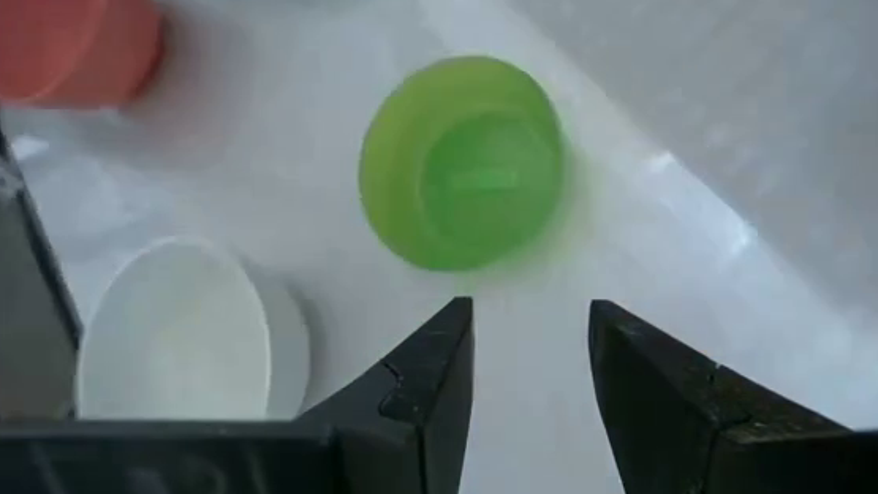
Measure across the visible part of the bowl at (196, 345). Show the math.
Real size ≈ 14.9 cm
Opposite edges: (87, 328), (306, 328)
Apparent size = 306 - 87 = 219 px
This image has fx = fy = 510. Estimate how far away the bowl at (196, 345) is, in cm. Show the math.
Depth = focal length · real size / apparent size = 510 · 14.9 / 219 = 34.7 cm
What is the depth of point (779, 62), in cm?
26.5
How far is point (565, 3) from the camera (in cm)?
31.5
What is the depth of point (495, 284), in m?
0.304
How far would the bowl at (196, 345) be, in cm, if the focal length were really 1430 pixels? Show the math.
Depth = focal length · real size / apparent size = 1430 · 14.9 / 219 = 97.3 cm
